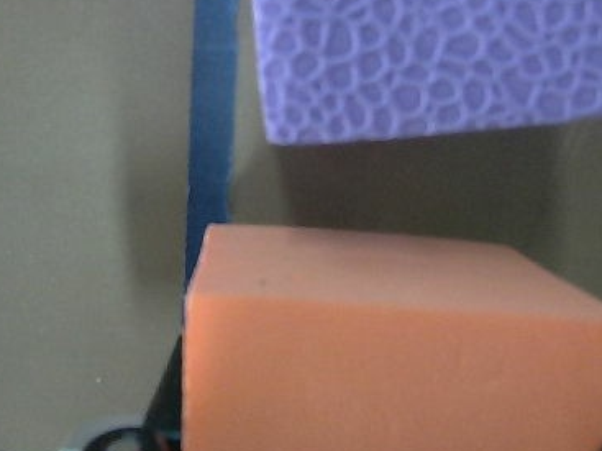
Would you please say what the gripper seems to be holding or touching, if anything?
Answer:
Apparently an orange block.
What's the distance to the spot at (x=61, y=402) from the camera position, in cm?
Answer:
18.9 centimetres.
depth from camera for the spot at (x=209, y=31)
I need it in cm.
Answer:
Looks like 16.7 centimetres.
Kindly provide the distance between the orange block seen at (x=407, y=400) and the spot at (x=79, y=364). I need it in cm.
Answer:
10.1 centimetres or so.
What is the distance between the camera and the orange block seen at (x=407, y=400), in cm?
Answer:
11.2 centimetres from the camera.
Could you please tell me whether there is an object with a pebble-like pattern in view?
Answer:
Yes, there is.
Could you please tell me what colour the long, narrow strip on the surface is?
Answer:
The strip is blue.
